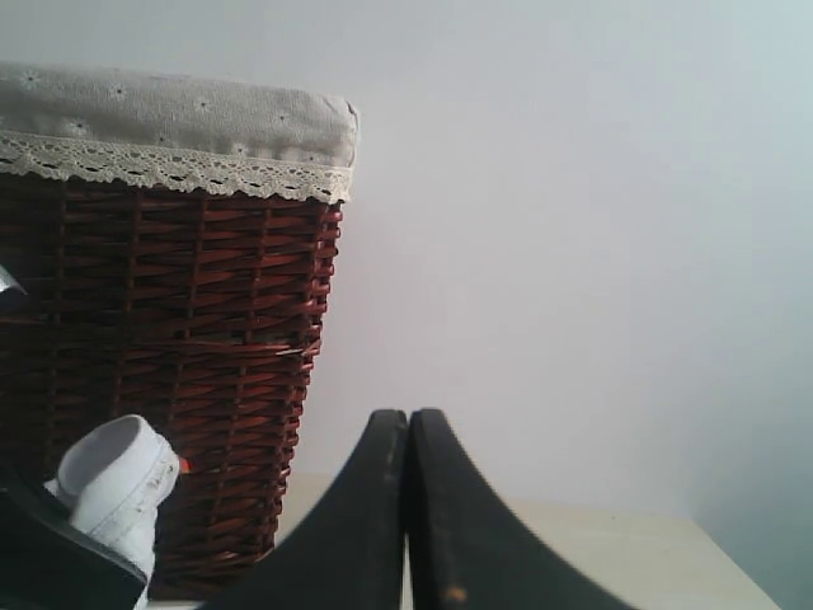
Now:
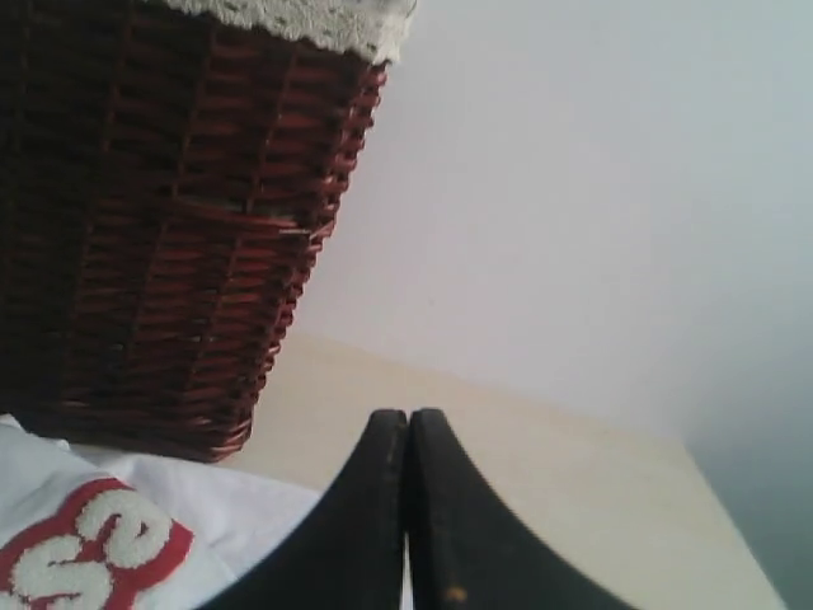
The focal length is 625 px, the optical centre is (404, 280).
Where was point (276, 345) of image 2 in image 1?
[286, 466]
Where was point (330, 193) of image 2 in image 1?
[313, 315]
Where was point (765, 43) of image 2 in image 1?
[643, 146]
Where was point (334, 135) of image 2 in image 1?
[308, 265]
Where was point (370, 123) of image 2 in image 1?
[335, 252]
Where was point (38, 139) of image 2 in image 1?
[73, 311]
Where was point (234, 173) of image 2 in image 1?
[233, 310]
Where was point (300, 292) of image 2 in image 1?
[300, 410]
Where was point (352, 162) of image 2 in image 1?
[326, 286]
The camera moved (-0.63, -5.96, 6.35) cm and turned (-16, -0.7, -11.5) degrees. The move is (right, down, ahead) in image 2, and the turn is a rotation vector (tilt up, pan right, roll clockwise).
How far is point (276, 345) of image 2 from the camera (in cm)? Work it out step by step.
Match in image 1: (286, 466)
Lens distortion: small
Without the rotation = (286, 466) rotated by (16, 0.7, 11.5) degrees = (282, 262)
Shift in y = 262 − 345 = -83 px
Pixels from centre = 262 − 280 = -18 px
Depth = (focal length × move down − pixels from centre × move ahead) ÷ shift = (625 × (-5.96) − (-18) × 6.35) ÷ (-83) = (-3725 − (-114.3)) ÷ (-83) = -3610.7 ÷ (-83) = 43.5 cm
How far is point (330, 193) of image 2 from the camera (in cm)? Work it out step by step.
Match in image 1: (313, 315)
Lens distortion: small
Without the rotation = (313, 315) rotated by (16, 0.7, 11.5) degrees = (331, 120)
Shift in y = 120 − 193 = -73 px
Pixels from centre = 120 − 280 = -160 px
Depth = (focal length × move down − pixels from centre × move ahead) ÷ shift = (625 × (-5.96) − (-160) × 6.35) ÷ (-73) = (-3725 − (-1016)) ÷ (-73) = -2709 ÷ (-73) = 37.1 cm
